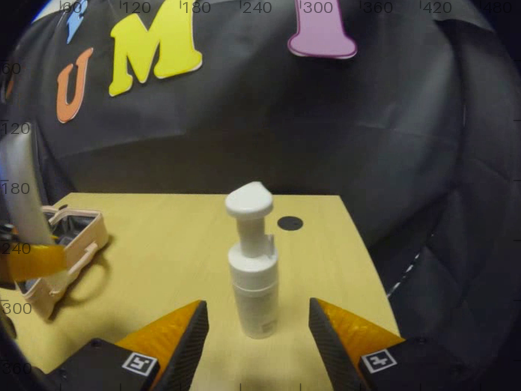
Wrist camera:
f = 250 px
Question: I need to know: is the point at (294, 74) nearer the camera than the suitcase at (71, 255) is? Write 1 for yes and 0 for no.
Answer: 0

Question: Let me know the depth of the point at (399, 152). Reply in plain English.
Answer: Looks like 60.1 centimeters.

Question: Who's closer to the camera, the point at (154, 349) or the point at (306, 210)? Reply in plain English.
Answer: The point at (154, 349).

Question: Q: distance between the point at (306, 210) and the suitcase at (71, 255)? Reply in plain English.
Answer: They're about 53.7 centimeters apart.

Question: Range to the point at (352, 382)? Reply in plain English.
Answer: Roughly 5.8 centimeters.

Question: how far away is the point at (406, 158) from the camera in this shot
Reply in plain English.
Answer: 60.5 centimeters or so.

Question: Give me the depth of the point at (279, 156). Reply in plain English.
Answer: Somewhere near 64.9 centimeters.

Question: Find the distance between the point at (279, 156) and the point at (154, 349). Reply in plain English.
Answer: 61.1 centimeters or so.

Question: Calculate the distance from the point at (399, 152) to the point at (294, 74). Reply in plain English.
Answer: roughly 36.6 centimeters

